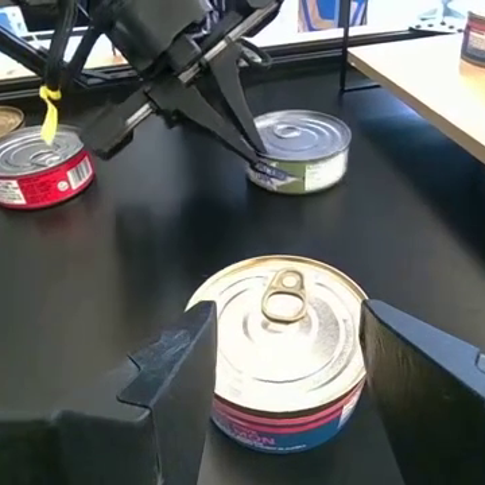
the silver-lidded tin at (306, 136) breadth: 6 centimeters
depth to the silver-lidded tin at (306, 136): 35 centimeters
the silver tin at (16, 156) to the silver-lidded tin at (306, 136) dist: 23 centimeters
